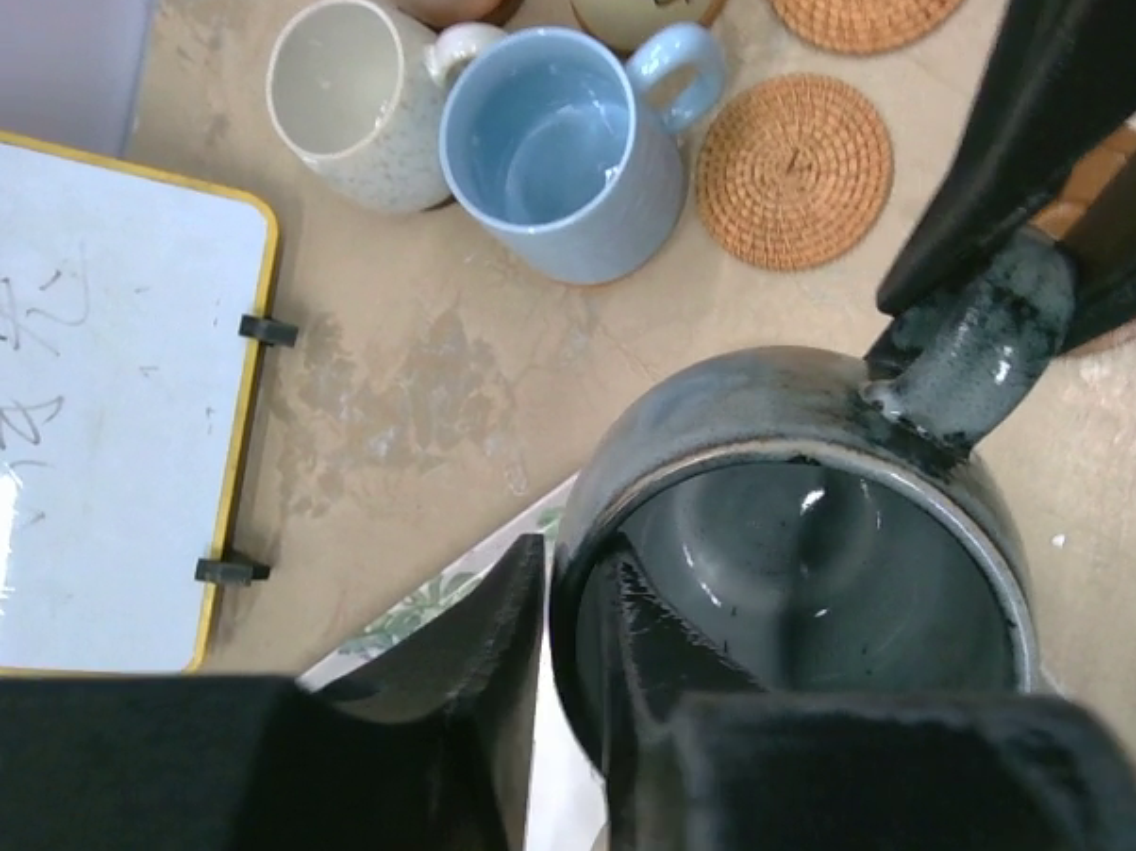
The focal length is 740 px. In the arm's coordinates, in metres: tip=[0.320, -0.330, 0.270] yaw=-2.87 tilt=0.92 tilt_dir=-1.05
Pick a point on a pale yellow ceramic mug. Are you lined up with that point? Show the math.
Pale yellow ceramic mug: pixel (359, 82)
Going straight down, the gripper lands at: (737, 497)
Offset right in the image ≈ -0.188 m
Offset up in the image ≈ 0.216 m
Image right, in the arm's axes = (cos(yaw), sin(yaw)) = (cos(-2.87), sin(-2.87)) = (-0.963, -0.268)
Image up, in the arm's axes = (-sin(yaw), cos(yaw)) = (0.268, -0.963)
Move = offset right · image right + offset up · image up = -0.188 · (-0.963, -0.268) + 0.216 · (0.268, -0.963) = (0.239, -0.158) m
Target = tip + move = (0.320, -0.330) + (0.239, -0.158) = (0.559, -0.488) m
Distance to move = √(0.239² + (-0.158)²) = 0.287 m
Lined up (within 0.02 m)? 0.287 ≥ 0.02, so no
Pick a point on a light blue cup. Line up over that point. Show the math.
Light blue cup: pixel (559, 157)
Going straight down, the gripper lands at: (737, 497)
Offset right in the image ≈ -0.093 m
Offset up in the image ≈ 0.183 m
Image right, in the arm's axes = (cos(yaw), sin(yaw)) = (cos(-2.87), sin(-2.87)) = (-0.963, -0.268)
Image up, in the arm's axes = (-sin(yaw), cos(yaw)) = (0.268, -0.963)
Move = offset right · image right + offset up · image up = -0.093 · (-0.963, -0.268) + 0.183 · (0.268, -0.963) = (0.139, -0.151) m
Target = tip + move = (0.320, -0.330) + (0.139, -0.151) = (0.459, -0.481) m
Distance to move = √(0.139² + (-0.151)²) = 0.205 m
Lined up before the move (within 0.02 m)? 0.205 ≥ 0.02, so no
